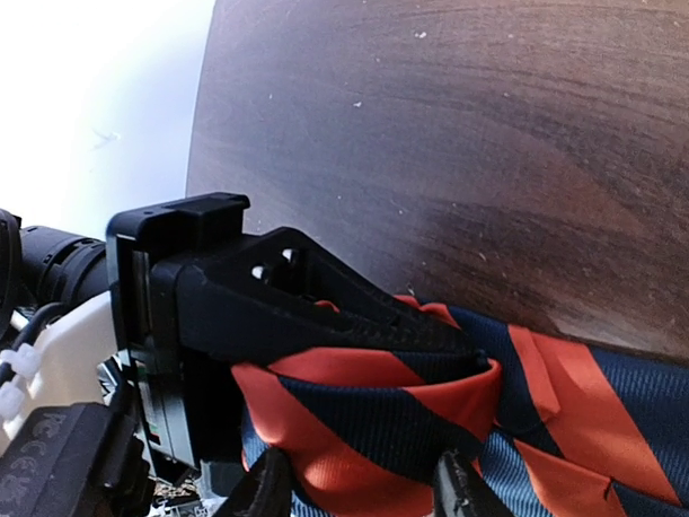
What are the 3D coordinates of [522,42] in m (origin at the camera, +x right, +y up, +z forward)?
(0.053, 0.065, 0.093)

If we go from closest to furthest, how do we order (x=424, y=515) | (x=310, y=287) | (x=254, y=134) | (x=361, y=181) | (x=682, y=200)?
(x=682, y=200) → (x=424, y=515) → (x=310, y=287) → (x=361, y=181) → (x=254, y=134)

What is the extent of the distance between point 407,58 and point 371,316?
10.2 centimetres

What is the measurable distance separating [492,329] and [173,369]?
3.54 inches

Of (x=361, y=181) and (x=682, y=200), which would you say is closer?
(x=682, y=200)

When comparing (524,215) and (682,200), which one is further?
(524,215)

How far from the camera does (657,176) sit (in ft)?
0.215

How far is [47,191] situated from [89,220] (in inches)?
3.79

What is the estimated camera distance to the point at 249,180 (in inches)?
11.77

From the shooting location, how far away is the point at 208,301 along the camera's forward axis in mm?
87

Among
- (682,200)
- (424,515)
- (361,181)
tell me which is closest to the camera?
(682,200)

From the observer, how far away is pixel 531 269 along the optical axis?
0.320 ft

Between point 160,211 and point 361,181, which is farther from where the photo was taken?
point 361,181

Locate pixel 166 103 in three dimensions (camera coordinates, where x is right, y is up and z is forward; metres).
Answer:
(-0.302, 0.261, 0.563)

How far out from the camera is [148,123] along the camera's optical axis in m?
0.563

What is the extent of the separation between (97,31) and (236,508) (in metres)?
0.693

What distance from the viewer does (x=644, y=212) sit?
69 millimetres

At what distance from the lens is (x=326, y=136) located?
19.3 cm

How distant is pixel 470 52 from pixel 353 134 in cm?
7.3

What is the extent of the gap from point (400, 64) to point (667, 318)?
0.130 m

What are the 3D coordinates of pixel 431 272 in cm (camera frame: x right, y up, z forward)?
(3.0, -0.5, 13.2)

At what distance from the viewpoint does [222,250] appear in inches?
4.12

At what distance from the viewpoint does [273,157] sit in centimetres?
25.5
